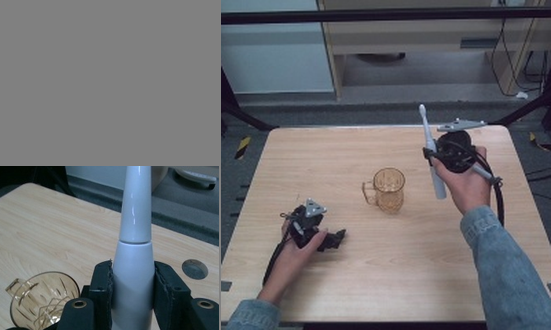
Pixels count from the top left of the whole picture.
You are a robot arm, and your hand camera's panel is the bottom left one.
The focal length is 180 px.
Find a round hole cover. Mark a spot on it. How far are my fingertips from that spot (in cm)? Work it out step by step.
Where the fingertips would meet: at (129, 274), depth ≈ 11.2 cm
Round hole cover: at (193, 268), depth ≈ 35.4 cm
Ahead = object depth − fingertip depth = 35.4 − 11.2 = 24.2 cm
Right of the fingertips ≈ 14.6 cm
Down from the fingertips ≈ 0.1 cm
Total distance = √(ahead² + right² + down²) = √(24.2² + 14.6² + 0.1²) = 28.3 cm
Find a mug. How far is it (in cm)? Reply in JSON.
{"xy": [43, 300], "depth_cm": 25.3}
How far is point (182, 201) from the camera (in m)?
1.52
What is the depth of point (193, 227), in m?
1.32
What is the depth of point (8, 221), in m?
0.44
